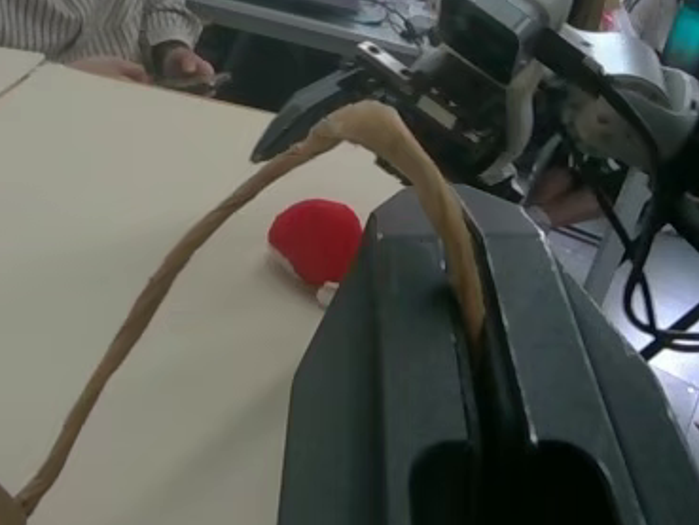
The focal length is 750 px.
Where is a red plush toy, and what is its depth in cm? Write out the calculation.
Pixel: (313, 237)
Opposite edges: (292, 270), (355, 212)
Apparent span = sqrt((355 - 292)**2 + (270 - 212)**2) = 86 px
Actual span ~ 5.6 cm
Depth = focal length * actual span / apparent span = 750 * 5.6 / 86 = 48.8 cm
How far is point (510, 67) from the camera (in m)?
0.319
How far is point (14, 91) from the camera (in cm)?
72.9
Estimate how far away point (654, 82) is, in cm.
37.2
